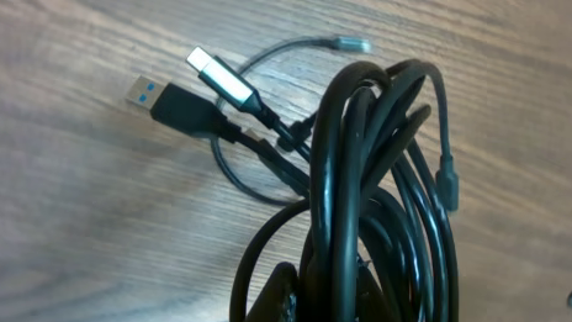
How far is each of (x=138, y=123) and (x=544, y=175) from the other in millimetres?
361

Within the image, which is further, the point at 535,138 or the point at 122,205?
the point at 535,138

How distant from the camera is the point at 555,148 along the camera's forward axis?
0.369 metres

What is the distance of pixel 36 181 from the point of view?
0.254 meters

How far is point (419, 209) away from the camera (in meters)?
0.138

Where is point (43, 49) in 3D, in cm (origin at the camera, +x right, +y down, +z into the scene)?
(-14.3, -6.7, 25.2)

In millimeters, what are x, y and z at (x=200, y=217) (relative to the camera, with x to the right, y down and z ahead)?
(-56, 38, 280)

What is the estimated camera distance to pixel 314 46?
298mm

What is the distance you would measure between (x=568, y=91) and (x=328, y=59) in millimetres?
264

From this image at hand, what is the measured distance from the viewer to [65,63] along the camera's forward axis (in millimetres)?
256

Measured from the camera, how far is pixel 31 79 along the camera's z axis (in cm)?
25.1

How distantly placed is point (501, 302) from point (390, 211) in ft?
0.963

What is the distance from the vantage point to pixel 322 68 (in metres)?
0.300

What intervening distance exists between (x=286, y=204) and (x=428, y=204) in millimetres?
164

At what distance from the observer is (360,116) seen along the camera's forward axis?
0.289 ft

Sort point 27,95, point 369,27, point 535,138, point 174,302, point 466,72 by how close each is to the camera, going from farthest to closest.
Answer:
point 535,138
point 466,72
point 369,27
point 174,302
point 27,95

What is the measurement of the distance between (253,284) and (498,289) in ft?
0.751

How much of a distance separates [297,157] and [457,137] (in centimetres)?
14.7

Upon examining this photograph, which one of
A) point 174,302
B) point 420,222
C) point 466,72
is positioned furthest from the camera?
point 466,72

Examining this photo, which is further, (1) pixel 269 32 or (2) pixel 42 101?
(1) pixel 269 32

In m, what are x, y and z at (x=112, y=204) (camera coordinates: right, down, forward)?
(-0.107, 0.027, 0.265)

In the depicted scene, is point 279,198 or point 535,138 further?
point 535,138

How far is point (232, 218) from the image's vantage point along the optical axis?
0.286 meters
